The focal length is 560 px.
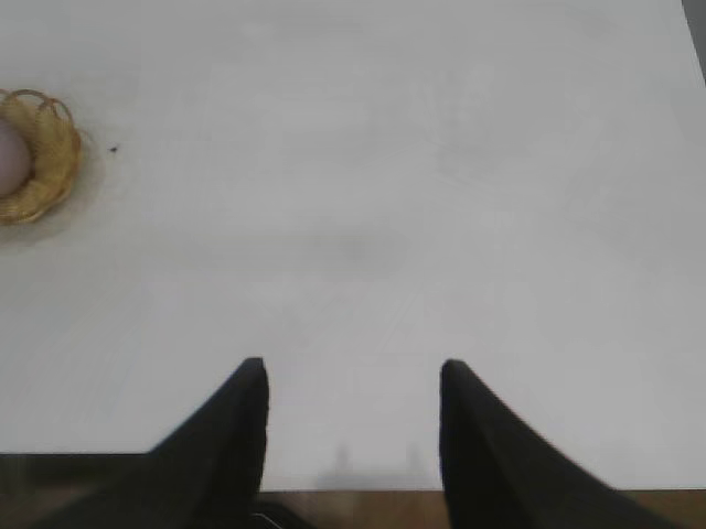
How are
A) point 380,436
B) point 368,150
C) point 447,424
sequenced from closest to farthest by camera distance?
point 447,424
point 380,436
point 368,150

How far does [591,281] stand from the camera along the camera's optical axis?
1.271 ft

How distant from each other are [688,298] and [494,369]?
0.14m

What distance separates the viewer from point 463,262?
394 mm

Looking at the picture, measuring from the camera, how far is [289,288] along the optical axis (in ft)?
1.28

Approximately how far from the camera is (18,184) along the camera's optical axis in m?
0.40

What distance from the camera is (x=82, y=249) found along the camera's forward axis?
0.41 meters

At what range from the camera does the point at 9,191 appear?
398 mm

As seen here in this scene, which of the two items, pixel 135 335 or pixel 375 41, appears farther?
pixel 375 41

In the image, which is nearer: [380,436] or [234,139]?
[380,436]

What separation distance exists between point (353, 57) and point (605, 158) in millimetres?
211

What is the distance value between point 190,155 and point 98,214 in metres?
0.08

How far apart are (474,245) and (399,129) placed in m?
0.11

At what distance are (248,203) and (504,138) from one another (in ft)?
0.65

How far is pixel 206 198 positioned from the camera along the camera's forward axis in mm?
418

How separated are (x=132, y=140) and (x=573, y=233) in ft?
1.10

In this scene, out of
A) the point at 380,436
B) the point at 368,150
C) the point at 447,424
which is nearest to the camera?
the point at 447,424

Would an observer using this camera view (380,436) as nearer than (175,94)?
Yes

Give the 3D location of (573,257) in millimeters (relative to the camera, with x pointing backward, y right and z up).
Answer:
(-394, 150, -3)

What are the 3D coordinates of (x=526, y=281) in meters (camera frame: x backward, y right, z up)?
(-0.388, 0.116, -0.020)

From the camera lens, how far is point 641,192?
412mm

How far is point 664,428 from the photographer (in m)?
0.35

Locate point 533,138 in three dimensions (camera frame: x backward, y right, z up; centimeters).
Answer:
(-43.1, 13.4, 8.7)
